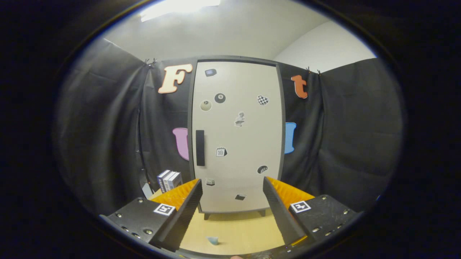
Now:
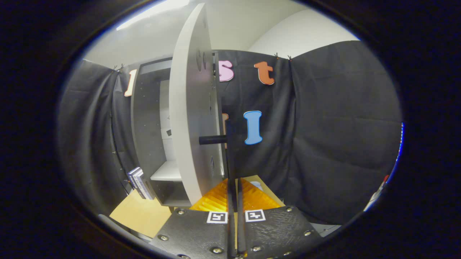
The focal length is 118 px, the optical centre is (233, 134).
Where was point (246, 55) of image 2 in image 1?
[283, 67]
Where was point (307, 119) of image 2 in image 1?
[333, 132]
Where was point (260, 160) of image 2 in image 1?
[289, 167]
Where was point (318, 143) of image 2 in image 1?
[340, 154]
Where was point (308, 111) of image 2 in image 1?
[335, 125]
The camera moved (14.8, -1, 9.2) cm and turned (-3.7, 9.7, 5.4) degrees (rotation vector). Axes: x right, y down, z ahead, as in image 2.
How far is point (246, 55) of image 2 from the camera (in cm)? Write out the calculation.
Same point in image 1: (283, 67)
Lens distortion: too large to triangulate
Depth by eye ≈ 85.6 cm
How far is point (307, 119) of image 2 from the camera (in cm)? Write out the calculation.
Same point in image 1: (333, 132)
Lens distortion: too large to triangulate
Depth by eye ≈ 88.8 cm
